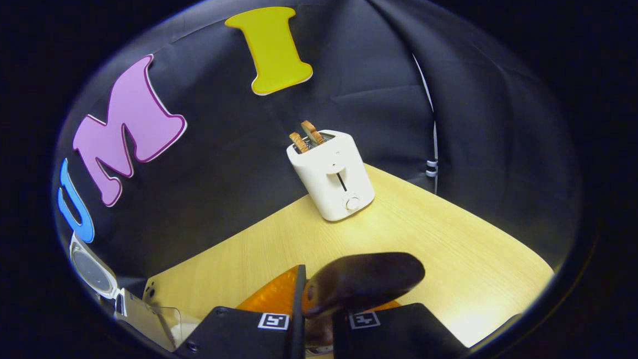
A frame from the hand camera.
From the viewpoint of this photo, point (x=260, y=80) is 31.7 centimetres away.
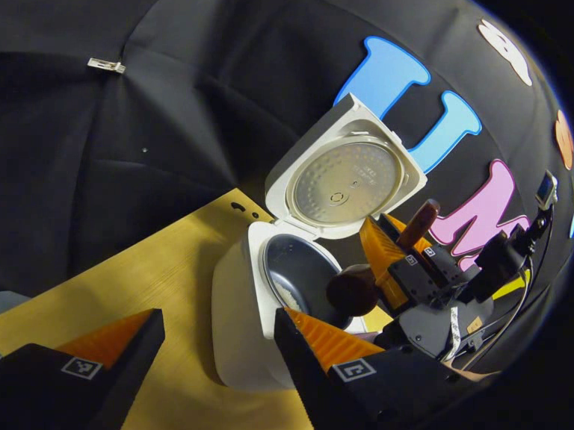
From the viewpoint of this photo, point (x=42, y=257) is 42.3 centimetres away.
